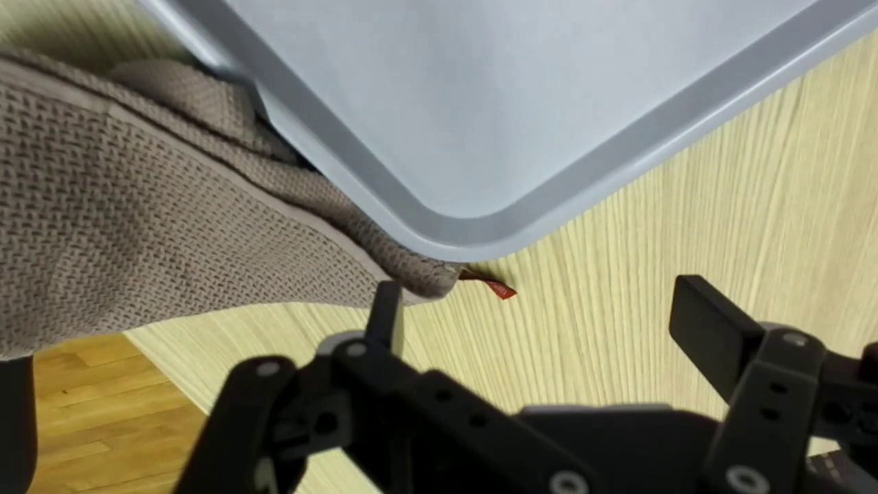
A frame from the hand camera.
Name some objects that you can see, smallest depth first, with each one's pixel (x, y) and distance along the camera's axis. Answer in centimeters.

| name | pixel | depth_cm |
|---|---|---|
| brown woven towel | [122, 208] | 22.6 |
| gray plastic tray | [466, 130] | 25.0 |

